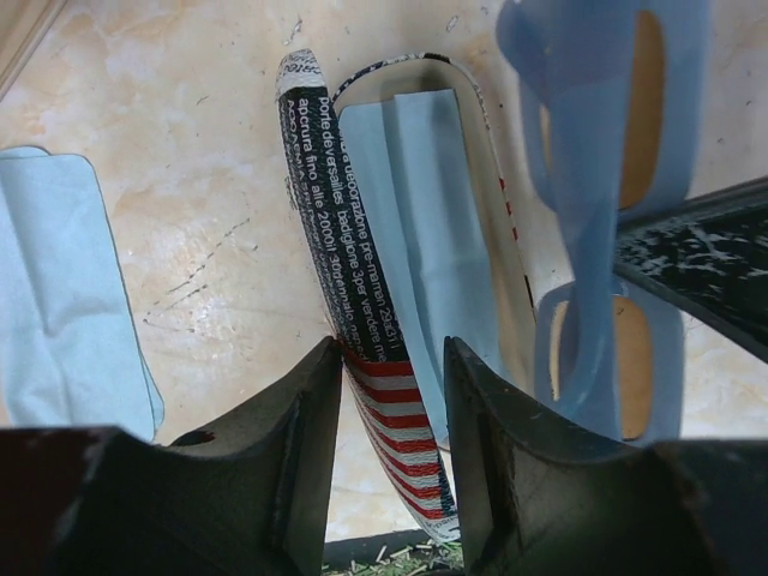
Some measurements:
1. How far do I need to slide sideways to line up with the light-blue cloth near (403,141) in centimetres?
right: 0.3 centimeters
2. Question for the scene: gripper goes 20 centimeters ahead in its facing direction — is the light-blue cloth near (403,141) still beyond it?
no
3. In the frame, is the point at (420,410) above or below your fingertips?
below
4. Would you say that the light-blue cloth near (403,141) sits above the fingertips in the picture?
yes
